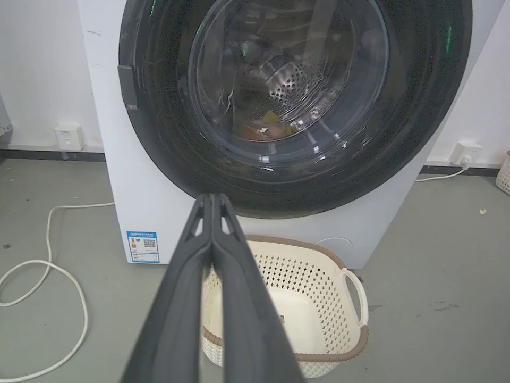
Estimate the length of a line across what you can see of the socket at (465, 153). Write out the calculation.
Real size ≈ 10.4 cm
Edge pixels: (460, 165), (471, 142)
Size in pixels = √((471 − 460)² + (165 − 142)²) = 25 px
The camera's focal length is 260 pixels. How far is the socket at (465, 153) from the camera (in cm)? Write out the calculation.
Distance = focal length × real size / size in pixels = 260 × 10.4 / 25 = 108.2 cm
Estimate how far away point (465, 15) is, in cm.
31.0
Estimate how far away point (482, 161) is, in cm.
112.8
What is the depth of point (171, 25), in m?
0.354
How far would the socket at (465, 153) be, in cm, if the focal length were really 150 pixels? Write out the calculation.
Distance = focal length × real size / size in pixels = 150 × 10.4 / 25 = 62.4 cm
